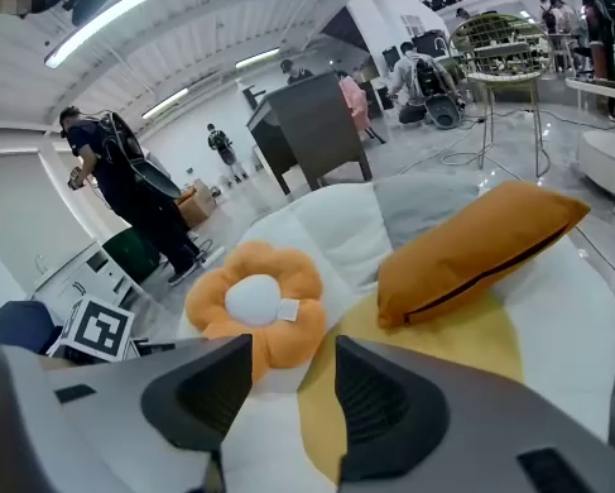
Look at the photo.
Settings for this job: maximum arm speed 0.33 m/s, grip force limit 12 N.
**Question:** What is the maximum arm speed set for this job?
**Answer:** 0.33 m/s

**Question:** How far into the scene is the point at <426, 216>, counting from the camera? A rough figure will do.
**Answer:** 0.4 meters

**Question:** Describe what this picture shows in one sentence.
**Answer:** A gripper is held over a soft padded surface with cushions on it, in a bright indoor workspace where several people are busy in the background.

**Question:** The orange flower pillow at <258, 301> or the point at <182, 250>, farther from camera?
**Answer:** the point at <182, 250>

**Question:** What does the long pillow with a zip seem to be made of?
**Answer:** It seems to be made of fabric.

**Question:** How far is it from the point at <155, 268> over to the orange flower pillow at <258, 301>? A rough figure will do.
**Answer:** 2.6 meters

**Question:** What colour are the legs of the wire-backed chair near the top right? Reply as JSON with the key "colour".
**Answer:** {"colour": "gold"}

